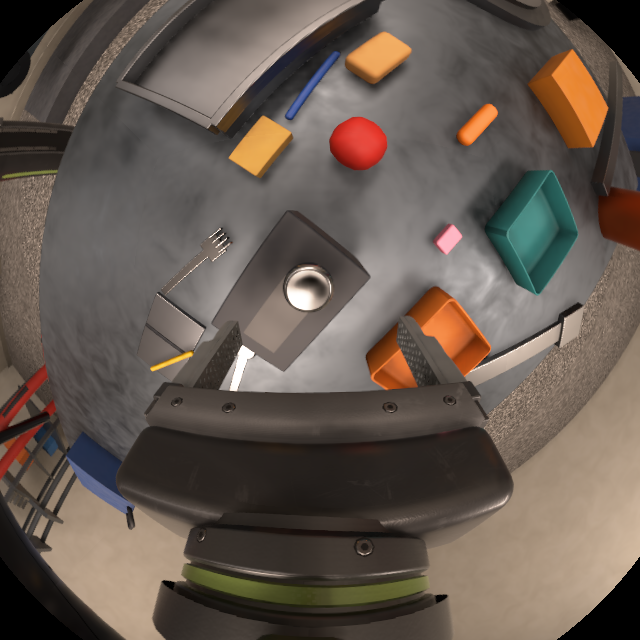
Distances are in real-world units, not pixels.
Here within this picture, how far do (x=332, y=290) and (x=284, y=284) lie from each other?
1.38 inches

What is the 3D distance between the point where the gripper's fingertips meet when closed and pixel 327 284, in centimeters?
3.4

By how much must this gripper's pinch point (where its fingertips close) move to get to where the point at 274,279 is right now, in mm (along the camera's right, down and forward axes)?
(-37, -42, 35)

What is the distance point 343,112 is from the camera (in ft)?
0.64

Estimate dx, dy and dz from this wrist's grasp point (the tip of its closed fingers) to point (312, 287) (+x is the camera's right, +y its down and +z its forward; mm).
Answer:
(-4, -31, 8)

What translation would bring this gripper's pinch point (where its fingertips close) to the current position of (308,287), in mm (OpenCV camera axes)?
(-7, -31, 8)

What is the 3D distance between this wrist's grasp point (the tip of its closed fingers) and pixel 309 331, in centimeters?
5.8

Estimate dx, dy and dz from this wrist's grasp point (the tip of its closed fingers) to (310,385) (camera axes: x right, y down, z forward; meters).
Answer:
(-0.013, 0.091, 0.188)

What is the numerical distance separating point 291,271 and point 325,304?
3.5 centimetres

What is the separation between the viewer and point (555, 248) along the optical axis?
0.23 m

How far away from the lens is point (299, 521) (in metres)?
0.03

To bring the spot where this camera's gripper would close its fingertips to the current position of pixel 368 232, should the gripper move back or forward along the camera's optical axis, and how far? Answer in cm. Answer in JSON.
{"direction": "forward", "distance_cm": 9.3}

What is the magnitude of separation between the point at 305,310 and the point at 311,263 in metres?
0.04

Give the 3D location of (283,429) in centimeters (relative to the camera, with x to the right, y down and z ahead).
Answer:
(-1.0, 3.1, 6.2)

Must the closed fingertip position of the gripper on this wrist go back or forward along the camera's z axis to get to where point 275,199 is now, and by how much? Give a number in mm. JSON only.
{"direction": "forward", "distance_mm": 76}

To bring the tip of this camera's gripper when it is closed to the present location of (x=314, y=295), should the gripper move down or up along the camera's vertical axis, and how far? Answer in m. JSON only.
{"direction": "up", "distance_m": 0.026}

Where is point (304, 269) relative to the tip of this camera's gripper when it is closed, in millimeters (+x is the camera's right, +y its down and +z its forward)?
(-10, -43, 2)

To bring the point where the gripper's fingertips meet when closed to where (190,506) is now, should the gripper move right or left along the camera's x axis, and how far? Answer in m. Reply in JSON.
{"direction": "left", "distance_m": 0.028}

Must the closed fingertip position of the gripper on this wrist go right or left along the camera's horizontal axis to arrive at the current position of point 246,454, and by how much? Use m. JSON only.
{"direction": "left", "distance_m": 0.018}

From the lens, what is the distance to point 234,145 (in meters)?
0.21
